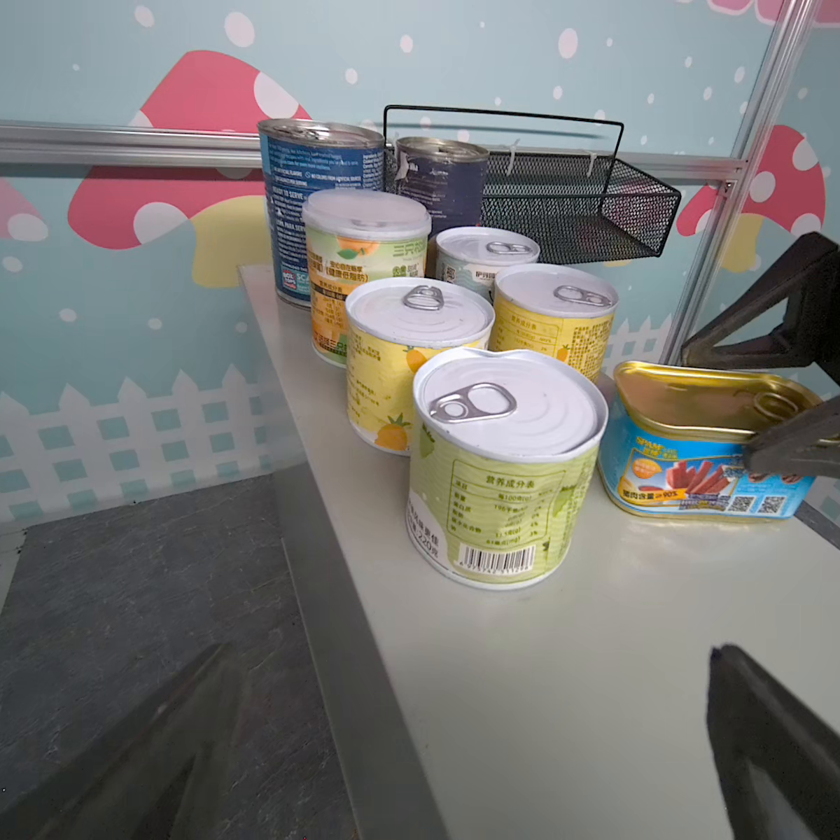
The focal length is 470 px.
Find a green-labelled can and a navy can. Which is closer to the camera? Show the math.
Green-labelled can: pixel (512, 415), depth: about 17.3 cm
Navy can: pixel (442, 167), depth: about 34.7 cm
Comparison: 17.3 < 34.7
Closer: green-labelled can
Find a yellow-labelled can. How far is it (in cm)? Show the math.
Position in the image: (554, 304)
Edge pixels: (493, 298), (609, 332)
Apparent size = sqrt((609 - 493)^2 + (332 - 298)^2) = 121 px
Real size: about 6.9 cm
Depth = focal length * real size / apparent size = 470 * 6.9 / 121 = 26.8 cm
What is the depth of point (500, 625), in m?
0.17
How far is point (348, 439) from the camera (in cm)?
24.5
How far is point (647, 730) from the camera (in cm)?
15.0
